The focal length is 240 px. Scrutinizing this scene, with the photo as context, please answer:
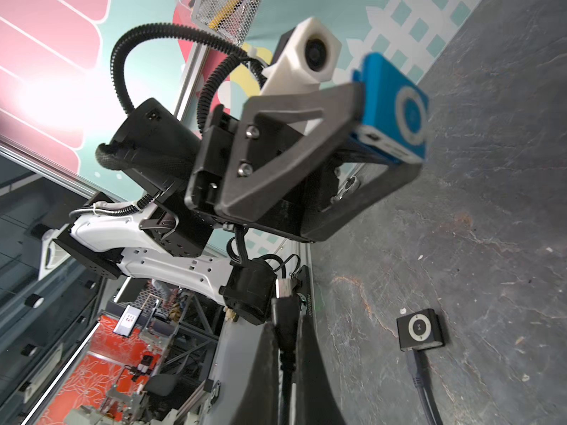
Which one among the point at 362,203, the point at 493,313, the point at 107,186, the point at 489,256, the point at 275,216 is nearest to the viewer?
the point at 362,203

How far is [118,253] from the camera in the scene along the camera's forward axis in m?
0.351

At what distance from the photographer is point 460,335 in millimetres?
205

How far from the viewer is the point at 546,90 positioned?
23.1 cm

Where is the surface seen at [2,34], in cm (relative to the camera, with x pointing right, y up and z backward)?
(-64.1, 37.8, -52.5)

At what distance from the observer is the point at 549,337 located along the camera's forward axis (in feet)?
0.522

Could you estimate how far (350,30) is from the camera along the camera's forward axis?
489mm

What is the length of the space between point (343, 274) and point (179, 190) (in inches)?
11.49

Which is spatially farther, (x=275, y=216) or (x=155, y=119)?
(x=155, y=119)

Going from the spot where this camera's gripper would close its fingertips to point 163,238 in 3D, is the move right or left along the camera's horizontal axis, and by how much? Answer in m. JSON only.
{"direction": "left", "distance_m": 0.126}

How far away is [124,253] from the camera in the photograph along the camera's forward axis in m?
0.350

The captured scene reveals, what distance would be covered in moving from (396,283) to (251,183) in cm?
25.0

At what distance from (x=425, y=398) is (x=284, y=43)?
290mm

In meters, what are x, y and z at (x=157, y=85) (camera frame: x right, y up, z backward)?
(-0.301, 0.283, -0.559)

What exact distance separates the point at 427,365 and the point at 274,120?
0.780 feet

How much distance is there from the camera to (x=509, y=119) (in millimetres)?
253

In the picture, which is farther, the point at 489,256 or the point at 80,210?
the point at 80,210

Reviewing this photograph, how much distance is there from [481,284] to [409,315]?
0.067 m

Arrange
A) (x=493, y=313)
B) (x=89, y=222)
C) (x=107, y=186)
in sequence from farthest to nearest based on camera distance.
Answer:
(x=107, y=186), (x=89, y=222), (x=493, y=313)

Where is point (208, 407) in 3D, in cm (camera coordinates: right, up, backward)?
(-19.7, -47.9, -63.7)

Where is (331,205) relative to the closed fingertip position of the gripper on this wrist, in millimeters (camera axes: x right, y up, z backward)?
(29, 52, -45)

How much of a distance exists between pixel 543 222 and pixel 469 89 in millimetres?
222

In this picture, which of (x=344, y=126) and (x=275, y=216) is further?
(x=275, y=216)

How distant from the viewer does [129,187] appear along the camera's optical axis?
2.269 ft

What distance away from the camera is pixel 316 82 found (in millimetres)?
169

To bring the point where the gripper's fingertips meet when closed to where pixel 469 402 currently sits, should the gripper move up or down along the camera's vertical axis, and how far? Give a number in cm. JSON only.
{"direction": "down", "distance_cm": 8.3}

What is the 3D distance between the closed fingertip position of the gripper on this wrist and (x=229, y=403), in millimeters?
596
